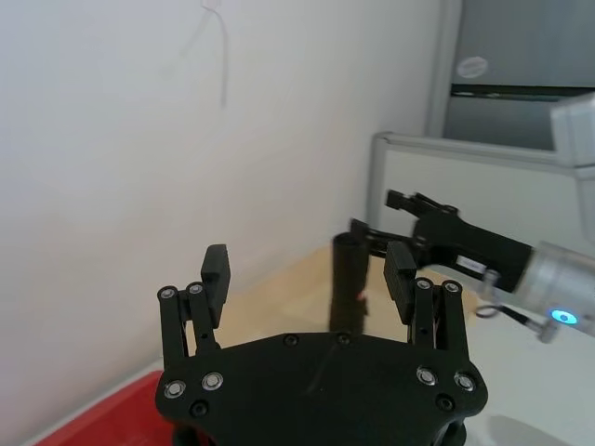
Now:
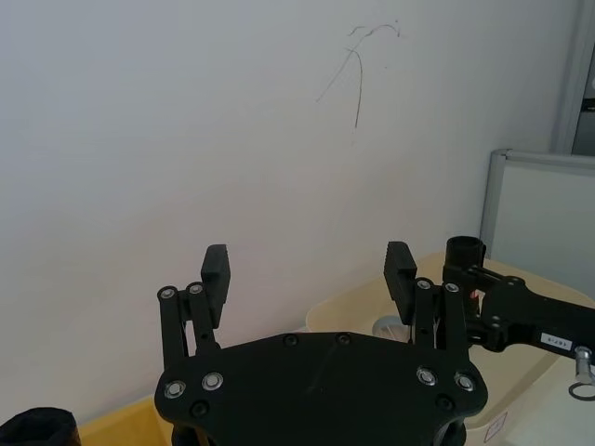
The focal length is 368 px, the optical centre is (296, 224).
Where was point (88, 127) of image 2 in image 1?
out of view
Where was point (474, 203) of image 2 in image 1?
[359, 187]
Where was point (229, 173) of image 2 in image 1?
[42, 163]
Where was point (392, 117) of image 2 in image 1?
[269, 94]
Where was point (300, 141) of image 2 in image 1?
[152, 120]
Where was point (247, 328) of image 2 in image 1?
[95, 362]
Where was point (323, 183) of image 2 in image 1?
[187, 172]
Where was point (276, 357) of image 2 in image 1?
on the gripper
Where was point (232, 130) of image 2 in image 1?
[40, 102]
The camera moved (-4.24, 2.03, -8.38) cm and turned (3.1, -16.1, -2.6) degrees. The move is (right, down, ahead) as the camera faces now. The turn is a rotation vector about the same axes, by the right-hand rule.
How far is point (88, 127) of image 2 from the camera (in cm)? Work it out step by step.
Same point in image 1: out of view, so can't triangulate
Depth: about 35.6 cm
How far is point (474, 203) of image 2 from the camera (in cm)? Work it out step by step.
Same point in image 1: (359, 187)
Lens distortion: small
With the camera's turn undone = (359, 187) rotated by (-3.1, 16.1, 2.6) degrees = (475, 210)
Disparity in y = 210 - 203 = 7 px, too small to triangulate
Depth: about 86.9 cm
